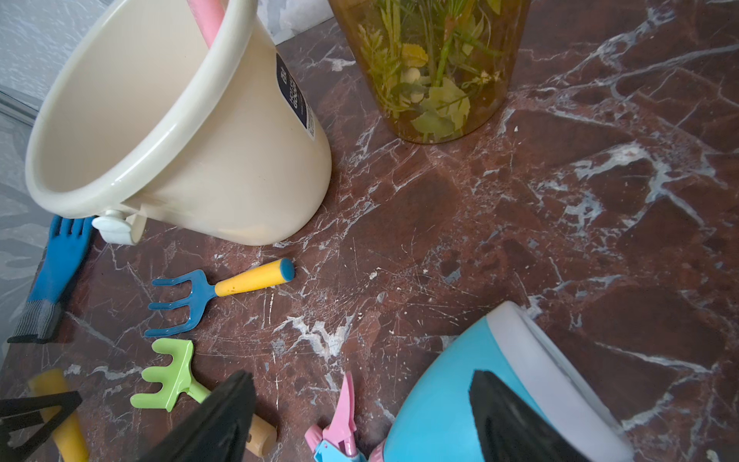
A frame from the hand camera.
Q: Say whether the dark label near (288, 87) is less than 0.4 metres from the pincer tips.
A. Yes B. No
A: A. Yes
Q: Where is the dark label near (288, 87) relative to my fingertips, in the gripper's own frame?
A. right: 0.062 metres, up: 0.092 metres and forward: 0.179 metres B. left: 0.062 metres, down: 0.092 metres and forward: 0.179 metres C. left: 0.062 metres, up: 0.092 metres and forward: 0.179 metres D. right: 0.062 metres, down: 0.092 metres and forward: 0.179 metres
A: C. left: 0.062 metres, up: 0.092 metres and forward: 0.179 metres
